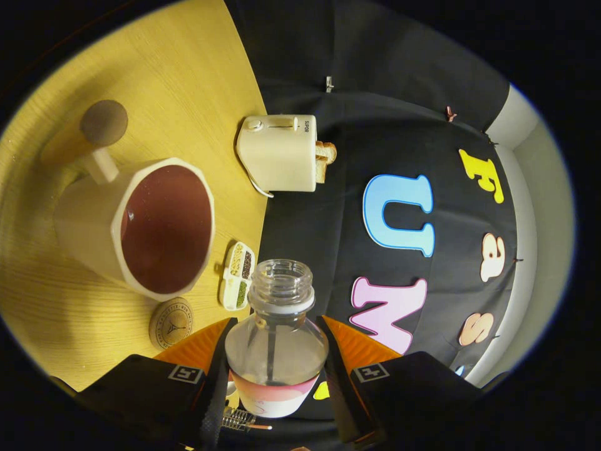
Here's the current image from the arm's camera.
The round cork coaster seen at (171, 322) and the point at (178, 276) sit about 13.5 cm from each other.
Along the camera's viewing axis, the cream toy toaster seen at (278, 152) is 36.1 cm out.
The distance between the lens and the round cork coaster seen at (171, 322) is 16.1 cm.
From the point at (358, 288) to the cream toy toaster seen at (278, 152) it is 50.3 cm.
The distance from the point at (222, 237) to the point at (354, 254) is 42.1 cm.
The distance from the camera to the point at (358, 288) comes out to 60.1 cm.
